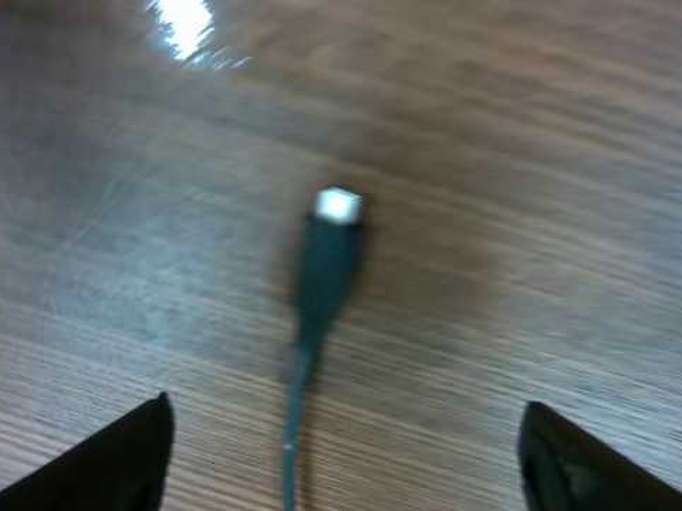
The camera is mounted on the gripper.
(1) Which is closer: the point at (x=328, y=209), the point at (x=132, y=328)? Reply in plain English.
Solution: Comparing how far the point at (x=328, y=209) and the point at (x=132, y=328) are from the camera, the nearer is the point at (x=328, y=209).
(2) Depth of the point at (x=27, y=154) from the viewer? In mm, please. Reply in plain English.
Solution: The point at (x=27, y=154) lies at roughly 110 mm from the camera.
(3) distance from camera to the point at (x=182, y=462)? In mm, please. Reply in plain English.
Solution: The camera's distance to the point at (x=182, y=462) comes out to 143 mm.
(4) What's the depth of the point at (x=439, y=213) in this frame? In mm, please. Reply in plain English.
Solution: The point at (x=439, y=213) appears at a camera distance of 100 mm.
